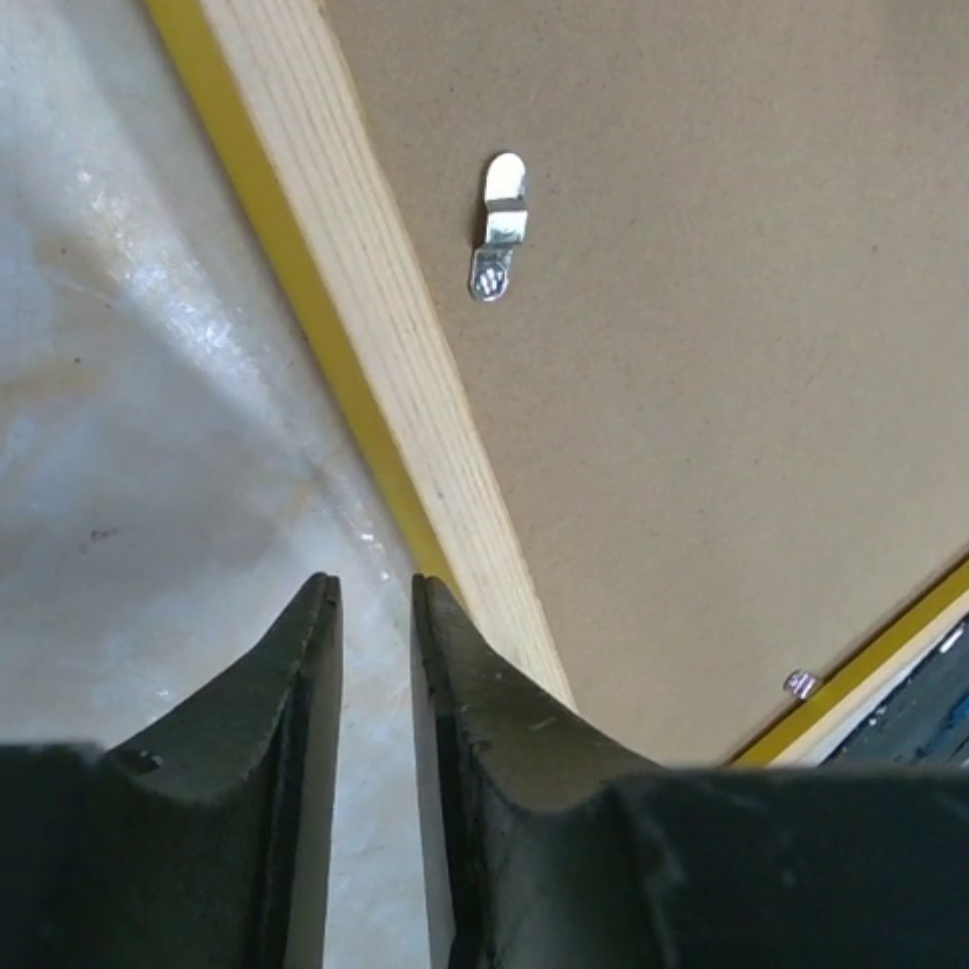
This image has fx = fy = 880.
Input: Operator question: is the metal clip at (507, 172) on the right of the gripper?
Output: yep
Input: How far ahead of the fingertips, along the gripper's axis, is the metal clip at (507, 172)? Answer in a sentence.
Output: I'd say 0.046 metres.
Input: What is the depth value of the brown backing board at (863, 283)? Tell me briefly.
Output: Close to 0.200 metres.
